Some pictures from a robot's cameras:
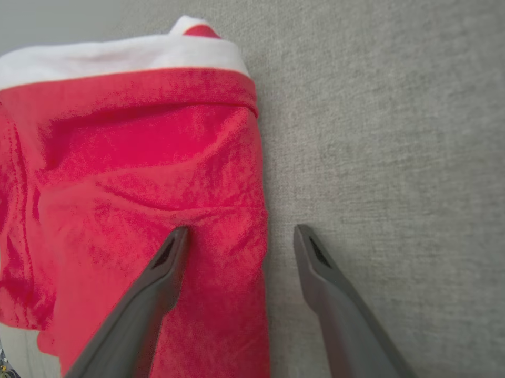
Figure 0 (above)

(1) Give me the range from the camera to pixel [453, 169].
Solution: Estimated at 8.0 cm.
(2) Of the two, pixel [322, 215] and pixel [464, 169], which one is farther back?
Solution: It's pixel [322, 215].
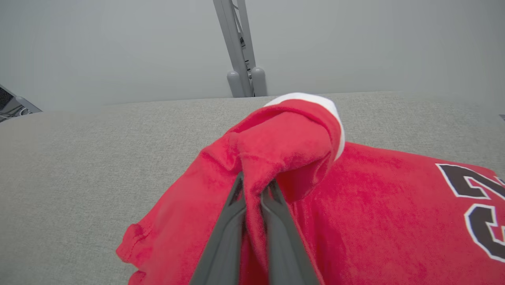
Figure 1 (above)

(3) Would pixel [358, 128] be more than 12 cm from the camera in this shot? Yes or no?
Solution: yes
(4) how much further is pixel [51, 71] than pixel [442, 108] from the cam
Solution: Roughly 37.3 cm farther from the camera.
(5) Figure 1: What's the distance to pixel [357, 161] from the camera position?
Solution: It's roughly 18.8 cm from the lens.
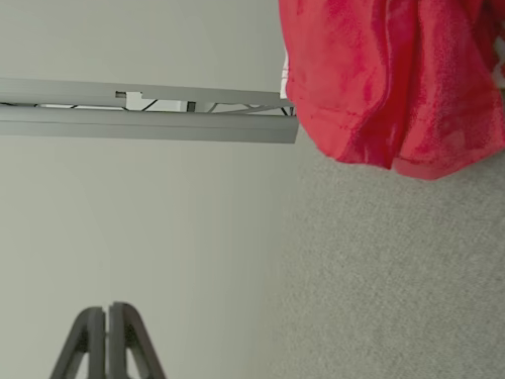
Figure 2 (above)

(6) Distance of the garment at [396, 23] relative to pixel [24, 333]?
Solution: The distance is about 76.0 cm.
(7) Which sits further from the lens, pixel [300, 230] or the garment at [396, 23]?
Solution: Pixel [300, 230] is deeper.
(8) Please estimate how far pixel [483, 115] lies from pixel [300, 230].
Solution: roughly 20.4 cm
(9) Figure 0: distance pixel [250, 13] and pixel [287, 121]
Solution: Roughly 7.7 cm in a straight line.
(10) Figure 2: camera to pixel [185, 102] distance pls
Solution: It's roughly 72.7 cm from the lens.
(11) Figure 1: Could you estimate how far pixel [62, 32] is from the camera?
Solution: Around 50.2 cm.
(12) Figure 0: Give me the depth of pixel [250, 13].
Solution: 15.4 cm from the camera.
